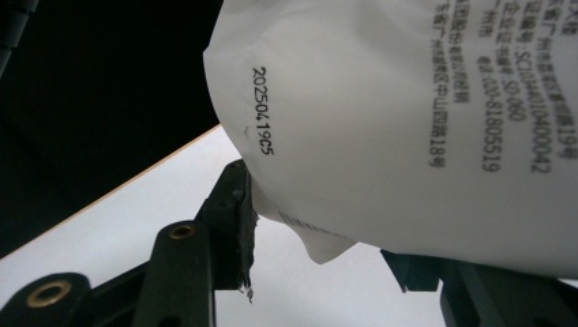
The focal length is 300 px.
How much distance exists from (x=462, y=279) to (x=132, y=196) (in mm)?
376

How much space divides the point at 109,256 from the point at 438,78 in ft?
1.034

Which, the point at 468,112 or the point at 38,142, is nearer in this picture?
the point at 468,112

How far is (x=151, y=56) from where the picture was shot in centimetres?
90.5

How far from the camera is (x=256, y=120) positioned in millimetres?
69

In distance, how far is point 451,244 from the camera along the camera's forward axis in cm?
6.2

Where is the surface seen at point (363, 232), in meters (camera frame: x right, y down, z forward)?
(0.018, 0.016, 0.070)

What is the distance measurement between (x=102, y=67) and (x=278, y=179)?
0.951 m

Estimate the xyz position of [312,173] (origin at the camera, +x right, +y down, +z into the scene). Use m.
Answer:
(0.006, 0.002, 0.067)

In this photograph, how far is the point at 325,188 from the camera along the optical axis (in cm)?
6.7

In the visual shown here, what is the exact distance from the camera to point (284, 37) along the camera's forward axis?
6.4cm

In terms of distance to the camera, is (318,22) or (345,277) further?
(345,277)

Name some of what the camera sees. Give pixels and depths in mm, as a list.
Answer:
- white plastic bag (409, 123): 56 mm

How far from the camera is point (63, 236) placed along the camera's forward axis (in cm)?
32.3

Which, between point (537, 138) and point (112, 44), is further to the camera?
point (112, 44)

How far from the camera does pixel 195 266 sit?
0.199 ft

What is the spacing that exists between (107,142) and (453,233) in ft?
3.213

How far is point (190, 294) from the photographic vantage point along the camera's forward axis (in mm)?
54
